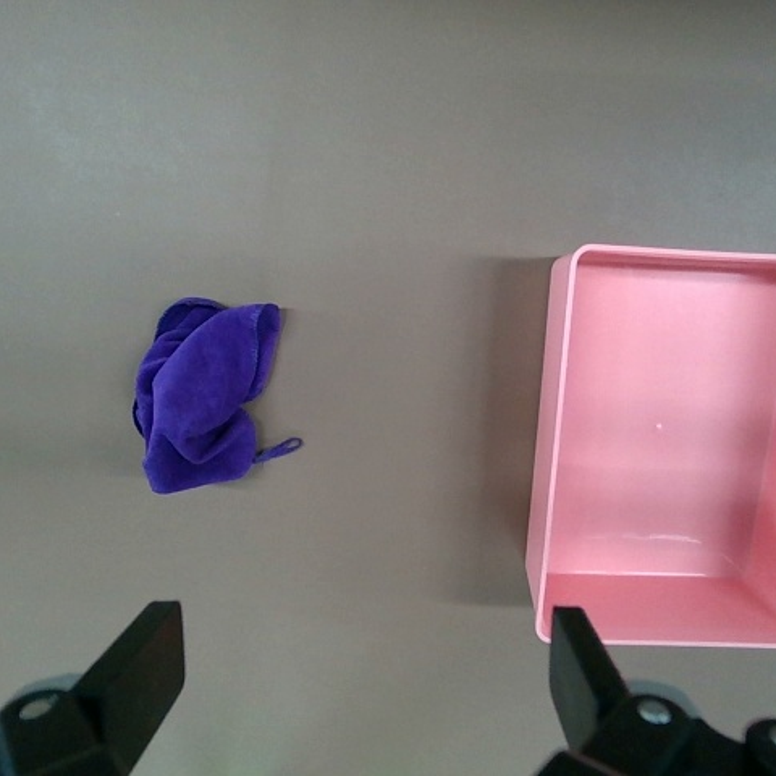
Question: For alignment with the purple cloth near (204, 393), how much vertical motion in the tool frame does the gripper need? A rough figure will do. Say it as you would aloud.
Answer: Seventeen millimetres up

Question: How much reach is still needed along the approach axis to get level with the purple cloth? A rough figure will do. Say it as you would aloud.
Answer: Three hundred forty-seven millimetres

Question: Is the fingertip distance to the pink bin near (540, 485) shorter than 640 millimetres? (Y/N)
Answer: Y

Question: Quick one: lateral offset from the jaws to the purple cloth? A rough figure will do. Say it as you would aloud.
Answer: One hundred fifty-six millimetres to the left

